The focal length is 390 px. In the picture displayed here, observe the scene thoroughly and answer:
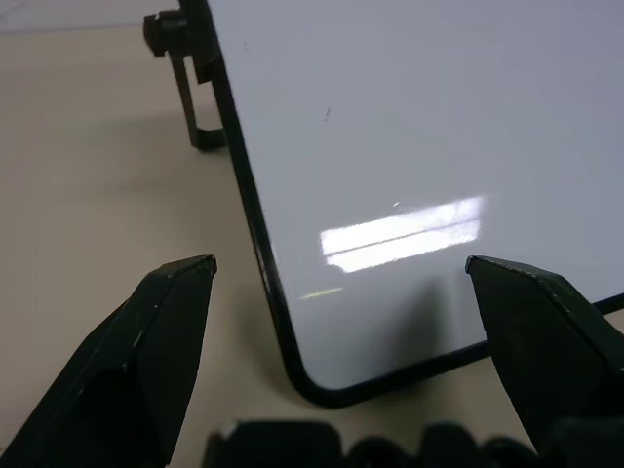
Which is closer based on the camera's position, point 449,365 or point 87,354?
point 87,354

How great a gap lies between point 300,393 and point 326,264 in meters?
0.034

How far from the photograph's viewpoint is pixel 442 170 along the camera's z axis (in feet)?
0.383

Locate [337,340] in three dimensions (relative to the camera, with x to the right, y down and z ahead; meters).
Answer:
(0.007, 0.027, 0.100)

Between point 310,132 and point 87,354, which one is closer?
point 87,354

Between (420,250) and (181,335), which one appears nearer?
(181,335)

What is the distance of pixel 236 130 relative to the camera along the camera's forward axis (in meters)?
0.111

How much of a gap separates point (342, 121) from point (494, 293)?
65mm

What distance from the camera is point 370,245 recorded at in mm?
108

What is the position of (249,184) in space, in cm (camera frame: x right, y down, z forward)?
(-1.7, -1.4, 10.7)

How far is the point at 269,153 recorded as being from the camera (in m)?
0.110

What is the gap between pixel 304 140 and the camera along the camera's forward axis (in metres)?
0.113

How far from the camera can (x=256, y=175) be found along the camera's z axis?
10.8 centimetres

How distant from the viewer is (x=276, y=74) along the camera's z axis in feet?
0.385

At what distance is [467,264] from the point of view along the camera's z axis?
0.097 m

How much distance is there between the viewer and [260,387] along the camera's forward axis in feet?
0.365

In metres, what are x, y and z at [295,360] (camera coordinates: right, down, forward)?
(-0.004, 0.032, 0.098)

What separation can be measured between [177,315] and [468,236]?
83mm

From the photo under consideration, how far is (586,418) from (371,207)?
68mm

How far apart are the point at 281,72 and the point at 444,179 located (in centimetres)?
6.0

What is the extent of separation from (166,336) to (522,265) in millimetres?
78
